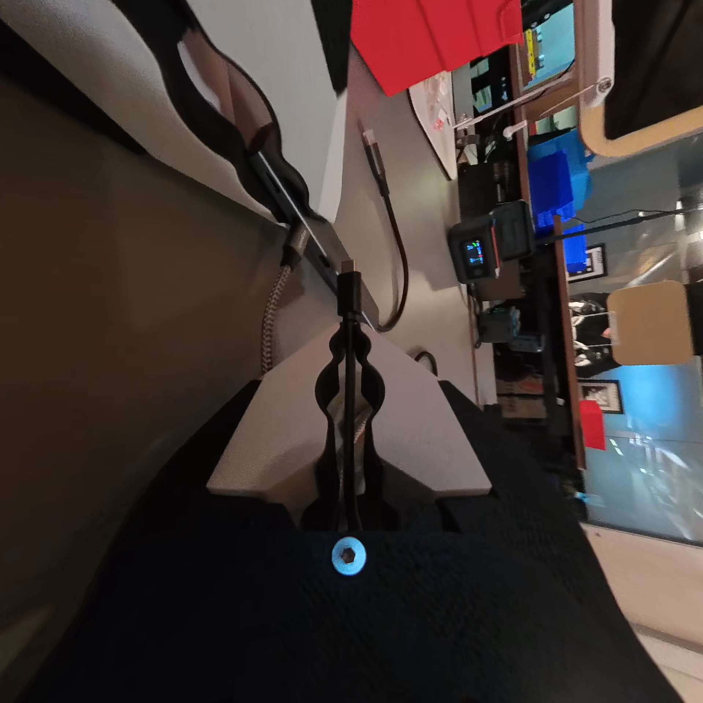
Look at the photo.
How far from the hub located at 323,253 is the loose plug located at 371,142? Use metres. Close to 0.134 m.
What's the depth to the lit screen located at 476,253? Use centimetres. That's 37.8 cm.
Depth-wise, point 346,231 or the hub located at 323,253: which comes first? The hub located at 323,253 is closer.
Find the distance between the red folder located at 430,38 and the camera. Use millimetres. Close to 208 mm.
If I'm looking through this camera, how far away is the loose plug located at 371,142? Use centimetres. It's 21.8 cm away.
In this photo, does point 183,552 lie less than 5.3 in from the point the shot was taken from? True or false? True.
